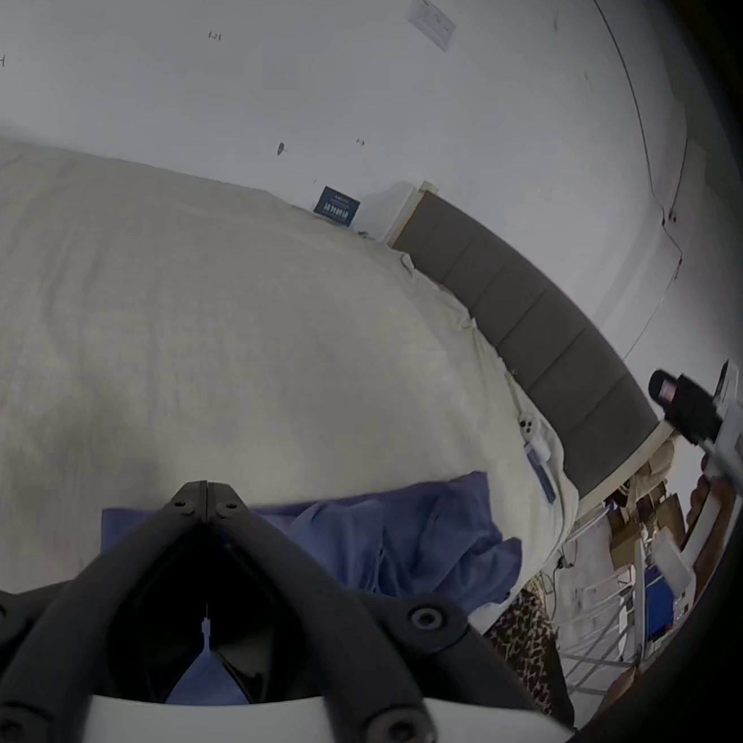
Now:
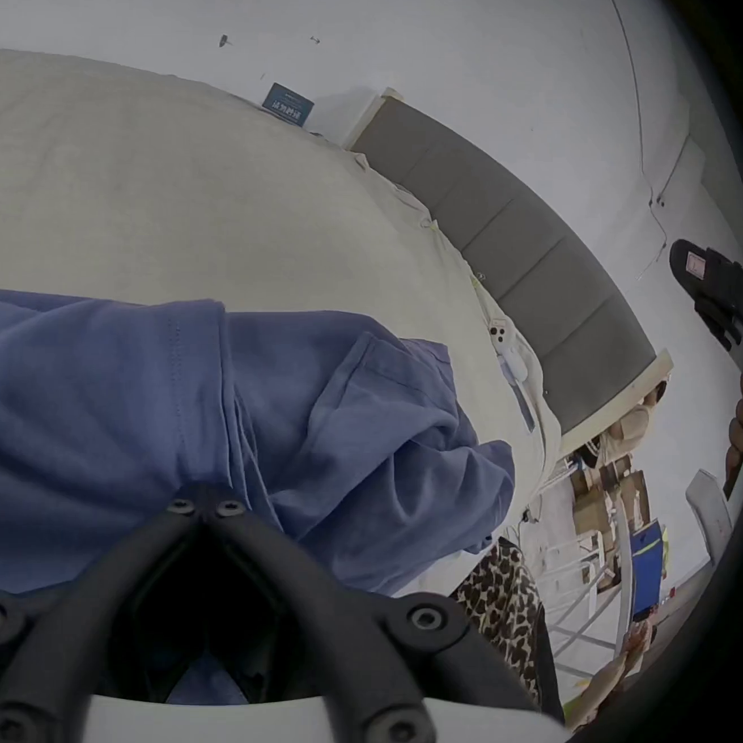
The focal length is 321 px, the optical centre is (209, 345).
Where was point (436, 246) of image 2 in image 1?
[476, 351]
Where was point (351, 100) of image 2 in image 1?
[391, 195]
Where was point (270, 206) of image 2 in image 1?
[369, 376]
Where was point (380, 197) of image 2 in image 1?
[429, 312]
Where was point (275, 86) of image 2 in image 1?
[325, 190]
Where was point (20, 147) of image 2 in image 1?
[202, 353]
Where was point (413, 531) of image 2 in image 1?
[463, 596]
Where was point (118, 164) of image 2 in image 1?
[275, 365]
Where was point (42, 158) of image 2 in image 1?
[225, 368]
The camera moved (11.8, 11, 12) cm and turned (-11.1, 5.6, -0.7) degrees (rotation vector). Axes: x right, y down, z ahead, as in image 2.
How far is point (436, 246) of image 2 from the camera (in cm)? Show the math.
Same point in image 1: (476, 351)
Lens distortion: too large to triangulate
Estimated depth ≈ 56.0 cm
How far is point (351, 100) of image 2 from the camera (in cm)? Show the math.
Same point in image 1: (391, 195)
Lens distortion: too large to triangulate
Estimated depth ≈ 89.7 cm
